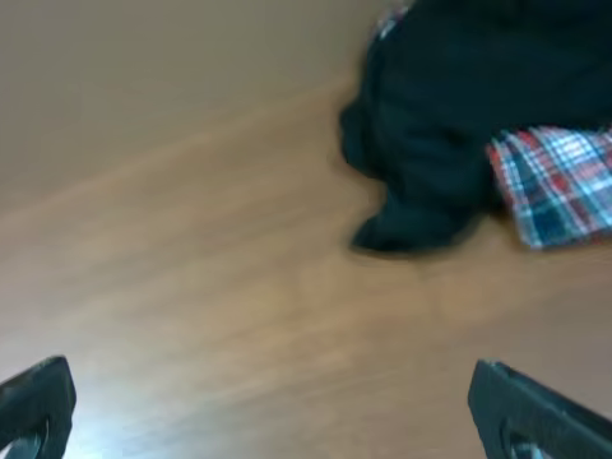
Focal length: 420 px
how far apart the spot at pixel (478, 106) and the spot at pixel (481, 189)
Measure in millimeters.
74 millimeters
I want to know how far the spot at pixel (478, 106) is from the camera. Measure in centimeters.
35.0 centimeters
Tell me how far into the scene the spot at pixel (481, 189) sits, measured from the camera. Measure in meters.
0.330 meters
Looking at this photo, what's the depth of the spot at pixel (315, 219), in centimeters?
40.4 centimeters
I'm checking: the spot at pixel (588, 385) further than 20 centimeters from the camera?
Yes
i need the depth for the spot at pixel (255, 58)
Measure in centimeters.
50.7 centimeters
